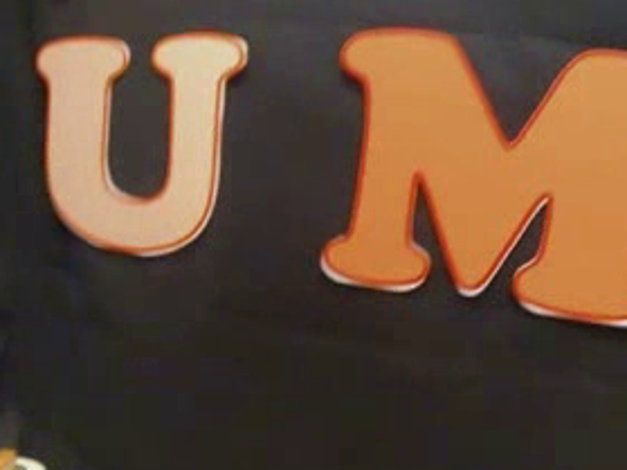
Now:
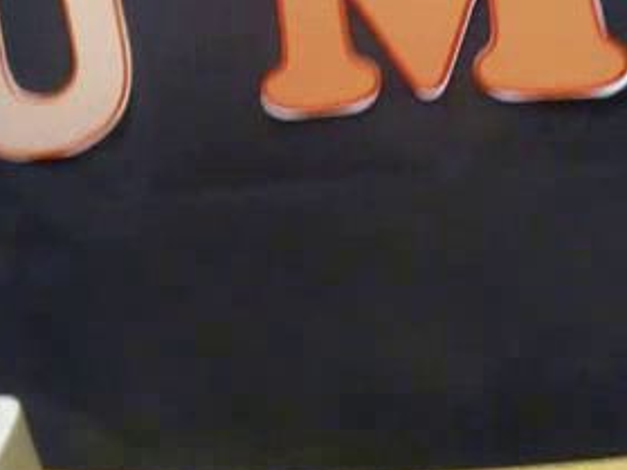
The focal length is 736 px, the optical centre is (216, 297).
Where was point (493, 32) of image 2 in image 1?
[540, 250]
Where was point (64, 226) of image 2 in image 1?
[120, 312]
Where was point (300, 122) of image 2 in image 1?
[349, 287]
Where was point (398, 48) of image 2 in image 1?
[452, 244]
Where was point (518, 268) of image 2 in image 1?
[500, 447]
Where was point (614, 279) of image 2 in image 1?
out of view
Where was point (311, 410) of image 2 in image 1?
out of view
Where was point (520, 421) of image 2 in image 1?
out of view
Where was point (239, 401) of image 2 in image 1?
out of view
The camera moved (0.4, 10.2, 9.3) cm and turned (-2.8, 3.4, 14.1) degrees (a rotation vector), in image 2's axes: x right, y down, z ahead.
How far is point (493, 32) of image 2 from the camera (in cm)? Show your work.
In image 1: (540, 250)
Lens distortion: too large to triangulate
Estimated depth ≈ 56.7 cm
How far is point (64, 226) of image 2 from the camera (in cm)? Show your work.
In image 1: (120, 312)
Lens distortion: too large to triangulate
Estimated depth ≈ 78.1 cm
